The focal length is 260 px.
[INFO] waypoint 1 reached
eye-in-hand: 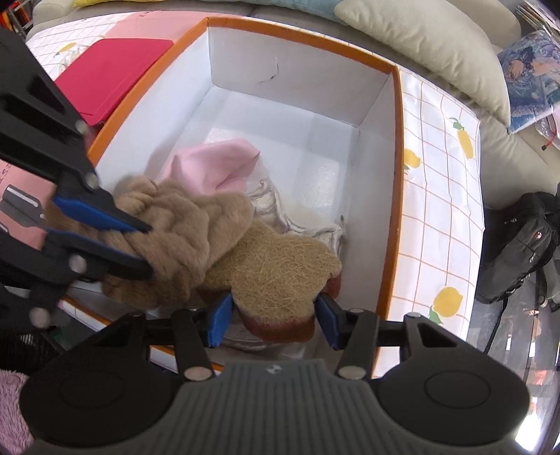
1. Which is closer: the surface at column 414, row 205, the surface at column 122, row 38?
The nearer one is the surface at column 122, row 38.
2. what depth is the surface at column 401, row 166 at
I'd say 0.165m.
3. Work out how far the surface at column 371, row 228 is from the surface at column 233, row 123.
Estimated: 0.204m.
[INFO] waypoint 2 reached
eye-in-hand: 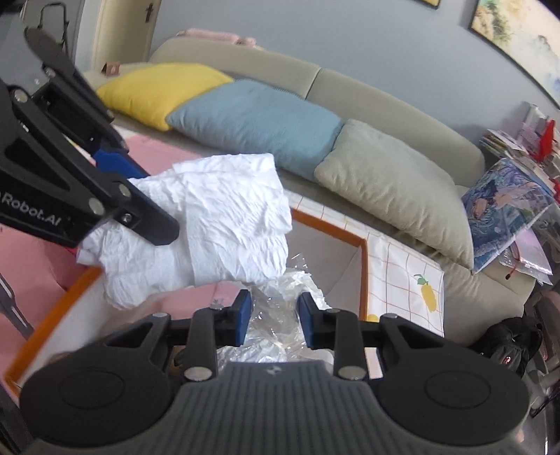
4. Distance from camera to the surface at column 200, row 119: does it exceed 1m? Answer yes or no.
No.
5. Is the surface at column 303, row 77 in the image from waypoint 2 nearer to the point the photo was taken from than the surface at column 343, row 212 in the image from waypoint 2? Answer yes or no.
No.
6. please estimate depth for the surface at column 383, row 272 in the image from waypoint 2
I'd say 0.436m.
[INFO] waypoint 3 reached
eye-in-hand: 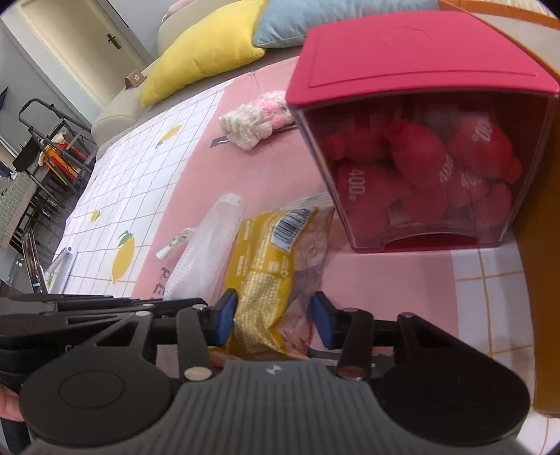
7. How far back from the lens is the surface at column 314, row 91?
0.087m from the camera.
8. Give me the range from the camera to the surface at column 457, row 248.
The camera is 0.141m from the surface at column 457, row 248.
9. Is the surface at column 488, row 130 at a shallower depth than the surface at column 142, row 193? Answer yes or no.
Yes.
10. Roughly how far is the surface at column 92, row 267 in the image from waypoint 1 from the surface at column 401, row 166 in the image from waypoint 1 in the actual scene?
About 0.190m apart.
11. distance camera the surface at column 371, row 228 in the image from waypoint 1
Depth: 0.191m.
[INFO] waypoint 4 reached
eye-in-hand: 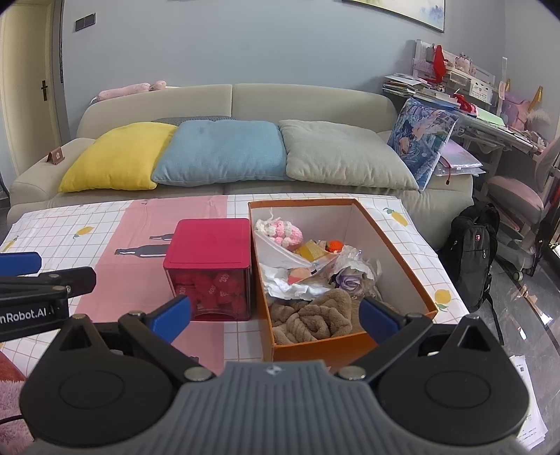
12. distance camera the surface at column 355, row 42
1.234m or so.
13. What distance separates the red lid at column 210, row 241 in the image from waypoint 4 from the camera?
Roughly 0.367m from the viewpoint.
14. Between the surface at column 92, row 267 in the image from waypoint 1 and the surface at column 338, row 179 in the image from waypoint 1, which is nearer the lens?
The surface at column 92, row 267 in the image from waypoint 1, I think.
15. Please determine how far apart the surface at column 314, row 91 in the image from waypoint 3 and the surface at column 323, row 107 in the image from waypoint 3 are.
They're about 0.008m apart.
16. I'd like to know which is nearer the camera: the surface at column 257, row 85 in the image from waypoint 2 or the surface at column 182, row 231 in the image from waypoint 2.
That's the surface at column 182, row 231 in the image from waypoint 2.
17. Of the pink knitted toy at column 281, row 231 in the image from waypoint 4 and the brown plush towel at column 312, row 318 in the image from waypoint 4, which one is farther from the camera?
The pink knitted toy lies farther out.
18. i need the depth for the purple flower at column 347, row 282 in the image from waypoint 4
I'd estimate 0.390m.
